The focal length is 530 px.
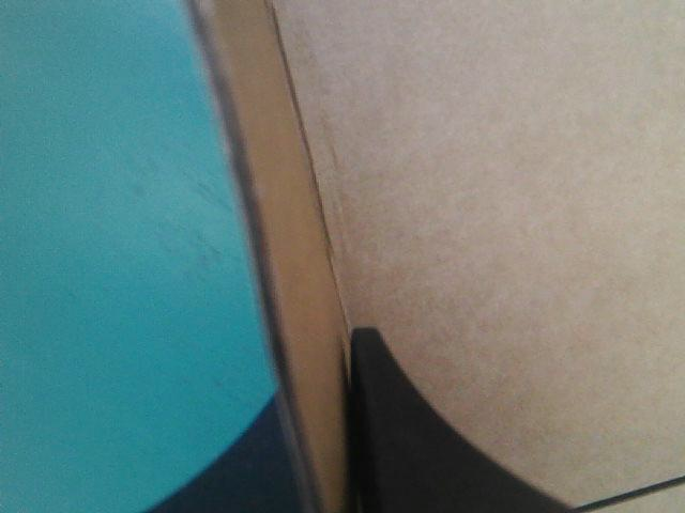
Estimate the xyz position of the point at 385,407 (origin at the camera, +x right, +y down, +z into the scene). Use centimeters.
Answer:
(0.7, 2.8, 8.3)

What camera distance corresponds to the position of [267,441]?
75 mm

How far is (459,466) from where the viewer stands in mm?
67

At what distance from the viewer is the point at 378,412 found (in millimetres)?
82

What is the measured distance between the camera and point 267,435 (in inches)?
3.02

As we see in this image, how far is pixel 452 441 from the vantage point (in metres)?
0.074

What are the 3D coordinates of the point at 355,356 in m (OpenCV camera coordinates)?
(0.003, 0.024, 0.102)

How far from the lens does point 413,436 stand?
0.246ft

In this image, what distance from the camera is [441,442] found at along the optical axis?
73mm

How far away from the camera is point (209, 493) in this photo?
0.205 feet

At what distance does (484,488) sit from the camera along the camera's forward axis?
0.061 m
